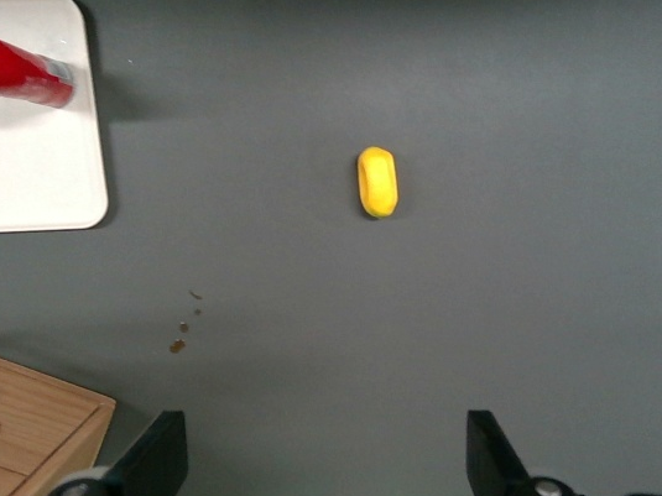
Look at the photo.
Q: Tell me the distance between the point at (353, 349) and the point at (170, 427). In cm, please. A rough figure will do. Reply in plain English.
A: Just about 51 centimetres.
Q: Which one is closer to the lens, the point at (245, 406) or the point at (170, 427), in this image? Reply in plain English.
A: The point at (170, 427) sits closer.
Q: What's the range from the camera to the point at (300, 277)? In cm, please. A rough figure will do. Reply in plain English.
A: Maybe 61 centimetres.
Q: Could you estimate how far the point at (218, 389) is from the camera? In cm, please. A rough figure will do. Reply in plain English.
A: Around 63 centimetres.
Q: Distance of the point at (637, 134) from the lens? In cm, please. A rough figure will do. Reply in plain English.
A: Approximately 59 centimetres.
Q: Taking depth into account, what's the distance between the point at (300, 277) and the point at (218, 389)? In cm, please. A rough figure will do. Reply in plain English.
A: Straight line: 19 centimetres.
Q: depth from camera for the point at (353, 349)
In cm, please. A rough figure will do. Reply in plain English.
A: Maybe 63 centimetres.
